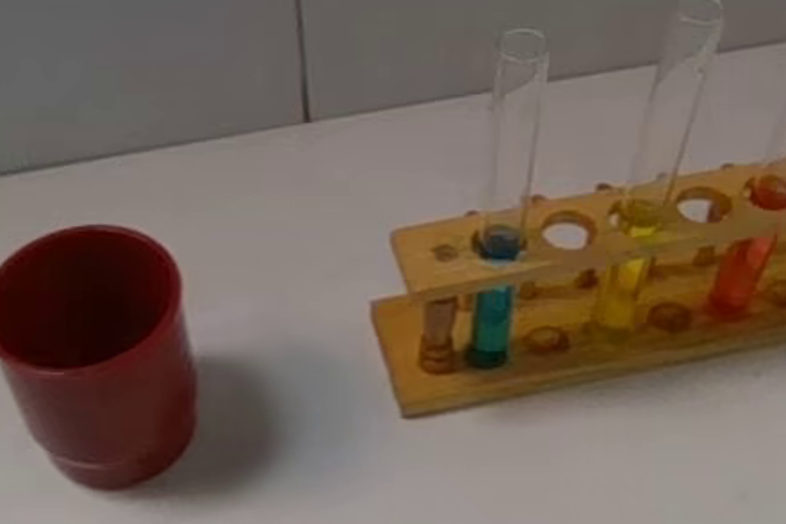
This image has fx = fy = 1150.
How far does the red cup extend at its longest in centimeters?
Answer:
11.1 centimeters
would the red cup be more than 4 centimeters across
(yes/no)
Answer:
Yes
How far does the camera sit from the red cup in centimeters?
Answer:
51.1 centimeters
